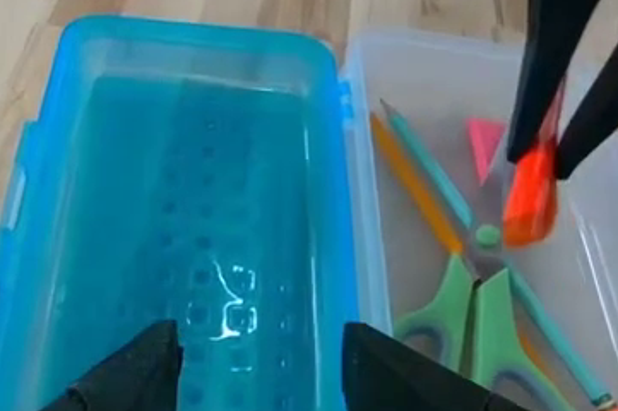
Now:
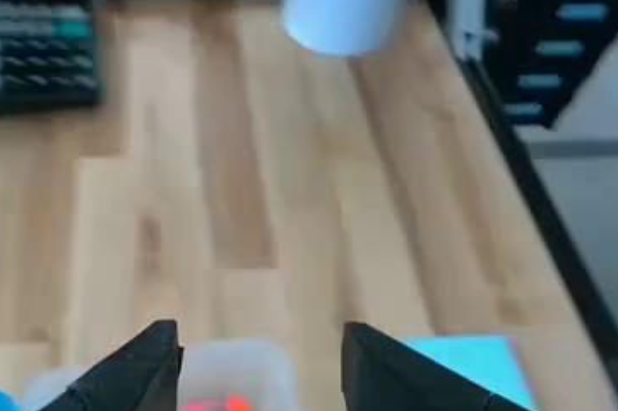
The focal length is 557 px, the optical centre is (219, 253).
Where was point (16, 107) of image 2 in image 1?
out of view
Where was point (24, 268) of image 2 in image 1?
out of view
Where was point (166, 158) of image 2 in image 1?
out of view
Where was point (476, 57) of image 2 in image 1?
out of view
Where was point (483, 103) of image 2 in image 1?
out of view
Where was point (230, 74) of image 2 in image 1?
out of view
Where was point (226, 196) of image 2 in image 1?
out of view
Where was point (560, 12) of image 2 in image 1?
out of view
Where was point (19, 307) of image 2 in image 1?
[302, 8]
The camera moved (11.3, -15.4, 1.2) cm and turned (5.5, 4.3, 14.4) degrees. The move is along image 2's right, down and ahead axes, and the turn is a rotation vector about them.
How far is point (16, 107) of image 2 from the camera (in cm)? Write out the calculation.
Match in image 1: out of view, so can't triangulate
Depth by eye ≈ 41.8 cm
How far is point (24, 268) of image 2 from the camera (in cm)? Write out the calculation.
Match in image 1: out of view, so can't triangulate
Depth by eye ≈ 35.4 cm
